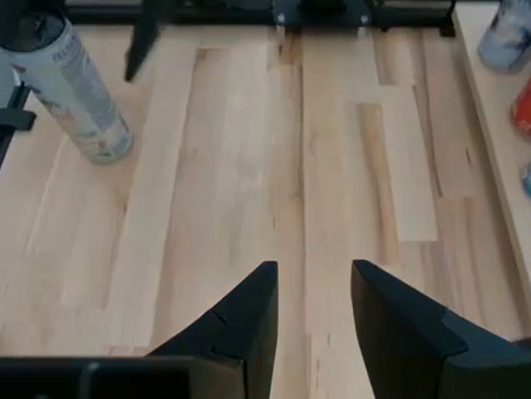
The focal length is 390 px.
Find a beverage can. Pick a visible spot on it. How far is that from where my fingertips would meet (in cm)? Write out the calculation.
Where the fingertips would meet: at (319, 273), depth ≈ 10.9 cm
Beverage can: at (57, 70), depth ≈ 31.4 cm
Forward = object depth − fingertip depth = 31.4 − 10.9 = 20.5 cm
Right of the fingertips ≈ -19.1 cm
Down from the fingertips ≈ -12.7 cm
Distance = √(forward² + right² + down²) = √(20.5² + (-19.1)² + (-12.7)²) = 30.8 cm
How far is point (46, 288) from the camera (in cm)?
37.1
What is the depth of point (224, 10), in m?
0.514
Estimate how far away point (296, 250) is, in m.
0.389
